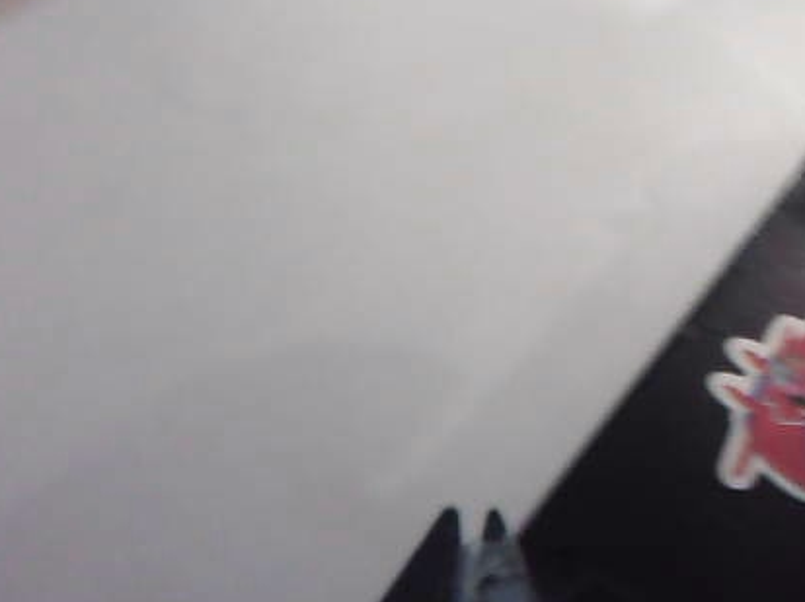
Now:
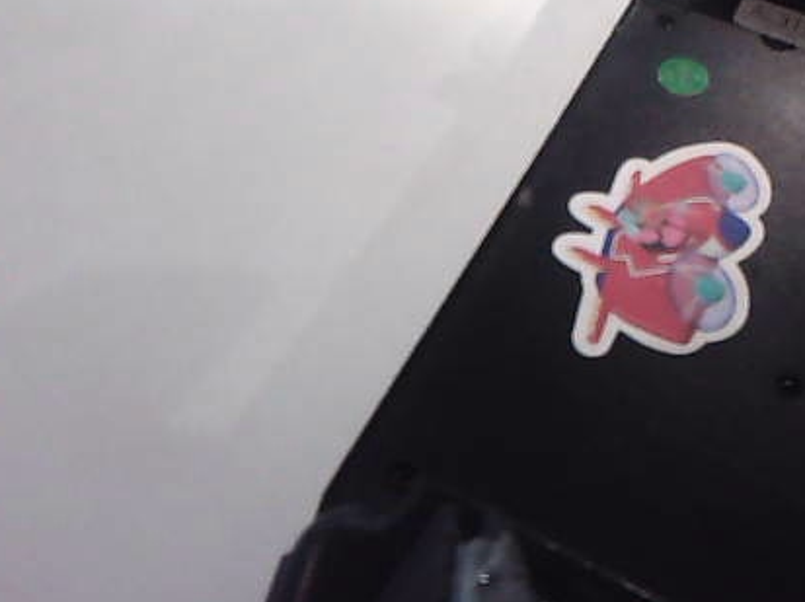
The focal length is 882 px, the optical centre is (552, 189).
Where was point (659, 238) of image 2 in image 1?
[804, 393]
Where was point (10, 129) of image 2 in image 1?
[260, 195]
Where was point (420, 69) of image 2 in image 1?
[596, 197]
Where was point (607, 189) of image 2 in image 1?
[761, 339]
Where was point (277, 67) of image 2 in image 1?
[479, 176]
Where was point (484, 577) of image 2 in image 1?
on the gripper
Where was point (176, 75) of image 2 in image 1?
[396, 169]
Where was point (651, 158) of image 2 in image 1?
[804, 319]
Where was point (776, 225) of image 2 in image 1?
out of view
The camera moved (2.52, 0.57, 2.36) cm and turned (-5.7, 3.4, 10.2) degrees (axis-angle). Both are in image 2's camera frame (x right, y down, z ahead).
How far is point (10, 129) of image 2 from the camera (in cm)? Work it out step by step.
Same point in image 1: (260, 195)
Lens distortion: small
With the camera's turn undone = (260, 195) rotated by (5.7, -3.4, -10.2) degrees = (198, 164)
Shift in x = 198 - 10 = 188 px
Pixels from centre = 198 - 552 = -354 px
Depth = (focal length * move right - pixels from centre * move ahead) / shift = (882 * 2.52 - (-354) * 2.36) / 188 = (2222.64 - (-835.44)) / 188 = 3058.08 / 188 = 16.3 cm
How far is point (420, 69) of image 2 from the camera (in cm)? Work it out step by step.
Same point in image 1: (596, 197)
Lens distortion: small
With the camera's turn undone = (596, 197) rotated by (5.7, -3.4, -10.2) degrees = (537, 106)
Shift in x = 537 - 420 = 117 px
Pixels from centre = 537 - 552 = -15 px
Depth = (focal length * move right - pixels from centre * move ahead) / shift = (882 * 2.52 - (-15) * 2.36) / 117 = (2222.64 - (-35.4)) / 117 = 2258.04 / 117 = 19.3 cm
